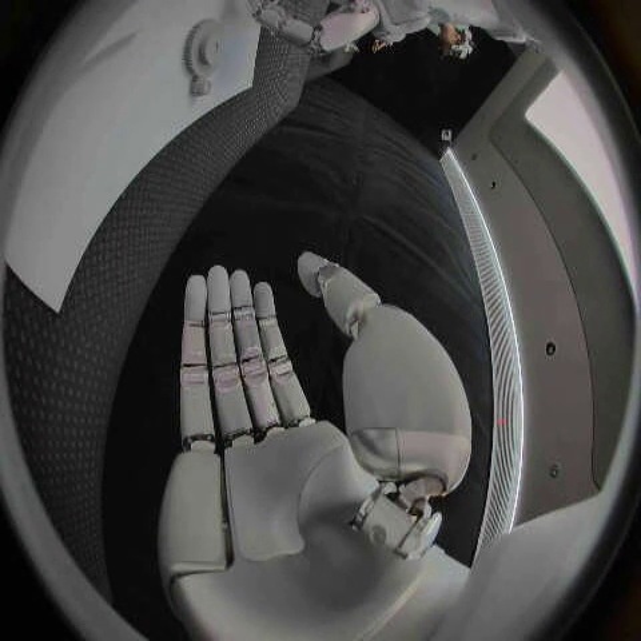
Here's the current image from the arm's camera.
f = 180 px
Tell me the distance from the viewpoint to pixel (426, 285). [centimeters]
91.1 cm
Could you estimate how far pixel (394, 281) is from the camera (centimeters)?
82.7 cm
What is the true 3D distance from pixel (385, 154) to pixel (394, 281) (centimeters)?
104.7 cm
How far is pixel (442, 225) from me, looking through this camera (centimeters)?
120.8 cm
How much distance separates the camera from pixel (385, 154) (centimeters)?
120.1 cm
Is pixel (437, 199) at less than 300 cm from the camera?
yes
